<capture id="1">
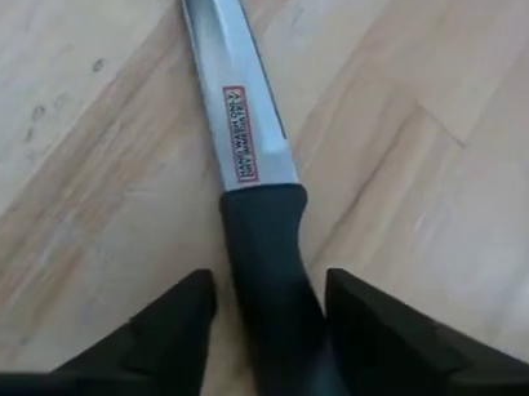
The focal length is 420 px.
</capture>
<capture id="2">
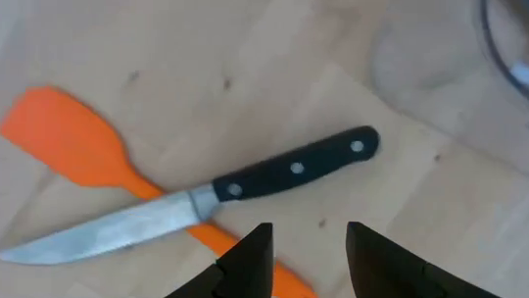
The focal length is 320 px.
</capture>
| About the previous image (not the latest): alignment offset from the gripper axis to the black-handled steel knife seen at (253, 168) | left: 0 centimetres, up: 3 centimetres |
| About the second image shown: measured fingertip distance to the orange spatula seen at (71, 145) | 14 centimetres |
